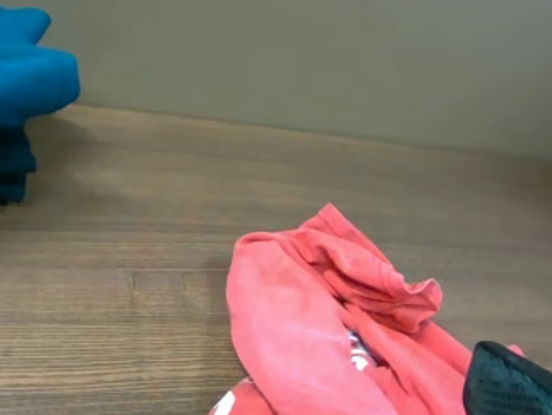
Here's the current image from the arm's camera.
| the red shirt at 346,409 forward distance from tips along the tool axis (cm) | 11.3 |
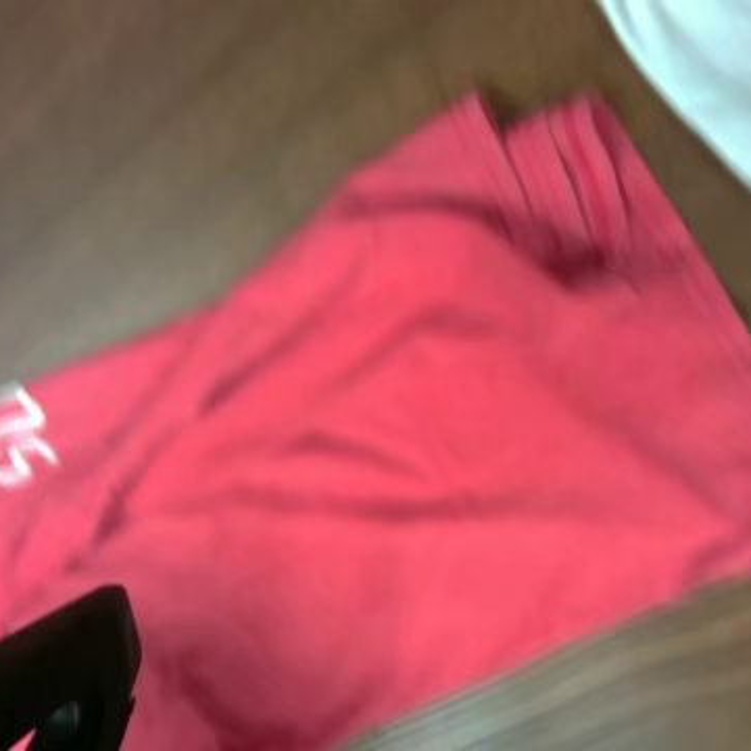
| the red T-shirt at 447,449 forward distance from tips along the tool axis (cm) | 24.4 |
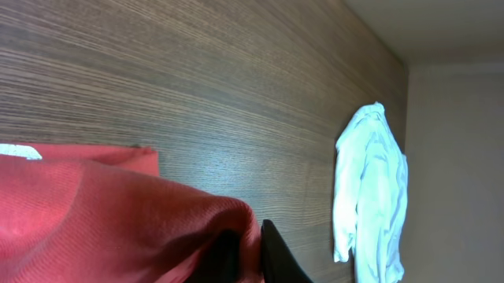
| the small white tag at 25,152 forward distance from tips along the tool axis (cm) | 7.3 |
